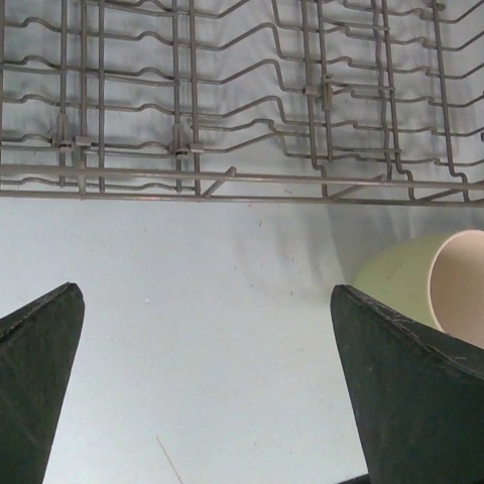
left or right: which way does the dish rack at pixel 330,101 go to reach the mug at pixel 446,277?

right

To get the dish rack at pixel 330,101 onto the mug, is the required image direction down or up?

down

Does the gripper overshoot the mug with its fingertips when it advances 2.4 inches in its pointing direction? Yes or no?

no

